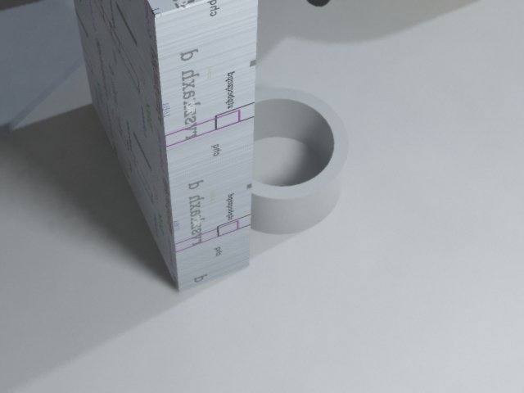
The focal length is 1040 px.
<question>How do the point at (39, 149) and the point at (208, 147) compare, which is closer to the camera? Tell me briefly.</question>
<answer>The point at (208, 147) is nearer.</answer>
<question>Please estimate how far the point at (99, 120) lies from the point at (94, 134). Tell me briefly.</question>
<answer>It comes to 13 mm.</answer>
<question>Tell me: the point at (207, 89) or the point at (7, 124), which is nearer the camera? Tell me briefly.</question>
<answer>I'd say the point at (207, 89).</answer>
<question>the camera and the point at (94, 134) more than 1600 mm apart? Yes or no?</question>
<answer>no</answer>
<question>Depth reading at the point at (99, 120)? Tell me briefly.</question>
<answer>800 mm.</answer>
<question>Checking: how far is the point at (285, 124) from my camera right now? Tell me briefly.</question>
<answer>782 mm from the camera.</answer>
